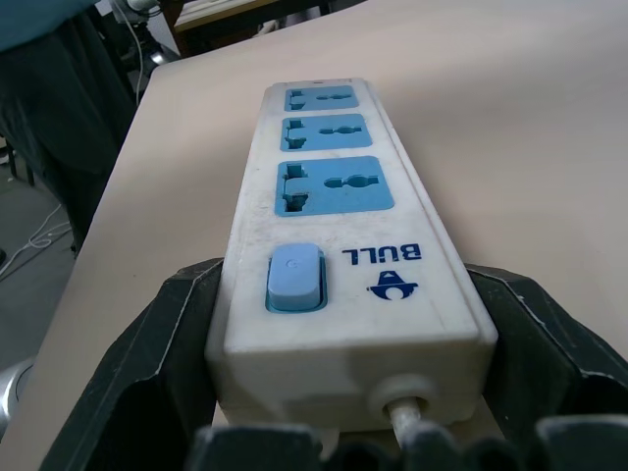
- Report the depth value at the power strip located at <338, 244>. Write numbers in words.
- ninety millimetres
- Which one is closer up, the spot at <230, 374> or the spot at <343, 218>?
- the spot at <230, 374>
- How far is the spot at <455, 265> from where the picture was taken? Write numbers in words.
- eighty-two millimetres
- What is the distance between the camera and the spot at <362, 315>? Write numbers in words.
- seventy-four millimetres
- How far off is the spot at <236, 253> from whoever took this picture? Write numbers in words.
- ninety millimetres
- Tell me: the spot at <343, 257> or the spot at <163, 320>, which is nearer the camera?
- the spot at <163, 320>
